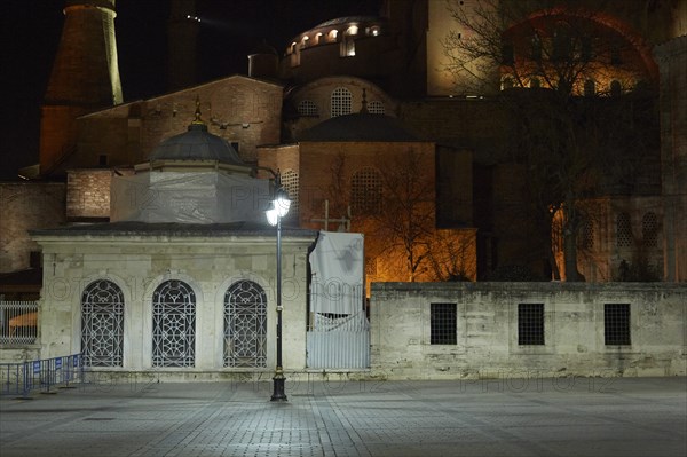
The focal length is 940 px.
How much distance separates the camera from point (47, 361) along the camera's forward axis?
782 inches

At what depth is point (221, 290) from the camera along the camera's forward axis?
73.6 feet

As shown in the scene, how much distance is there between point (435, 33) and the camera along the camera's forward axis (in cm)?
4806

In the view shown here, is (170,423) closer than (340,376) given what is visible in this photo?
Yes

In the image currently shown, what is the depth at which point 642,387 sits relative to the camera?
65.3 ft

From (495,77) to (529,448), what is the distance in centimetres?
3242

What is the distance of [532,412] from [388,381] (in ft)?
22.5

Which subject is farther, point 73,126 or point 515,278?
point 73,126

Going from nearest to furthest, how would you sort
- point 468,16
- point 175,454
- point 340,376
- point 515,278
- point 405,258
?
point 175,454
point 340,376
point 515,278
point 405,258
point 468,16

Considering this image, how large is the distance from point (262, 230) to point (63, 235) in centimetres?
475

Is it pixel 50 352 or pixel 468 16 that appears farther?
pixel 468 16

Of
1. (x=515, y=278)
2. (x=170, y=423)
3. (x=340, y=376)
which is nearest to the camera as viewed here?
(x=170, y=423)

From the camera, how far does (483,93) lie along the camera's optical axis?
31969 mm

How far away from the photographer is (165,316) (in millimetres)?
22438

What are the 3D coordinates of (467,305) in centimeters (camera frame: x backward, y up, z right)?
(-2252, -184, 298)

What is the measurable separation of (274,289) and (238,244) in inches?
54.2

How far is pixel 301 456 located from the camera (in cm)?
1127

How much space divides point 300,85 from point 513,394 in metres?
34.1

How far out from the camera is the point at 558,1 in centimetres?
3631

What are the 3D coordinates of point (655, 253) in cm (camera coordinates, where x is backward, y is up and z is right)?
(-3994, -107, 1328)

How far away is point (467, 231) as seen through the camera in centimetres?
3853

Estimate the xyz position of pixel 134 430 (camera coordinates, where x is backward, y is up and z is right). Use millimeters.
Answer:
(-13680, -2938, -3046)

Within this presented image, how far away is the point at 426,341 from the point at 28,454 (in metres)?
12.4
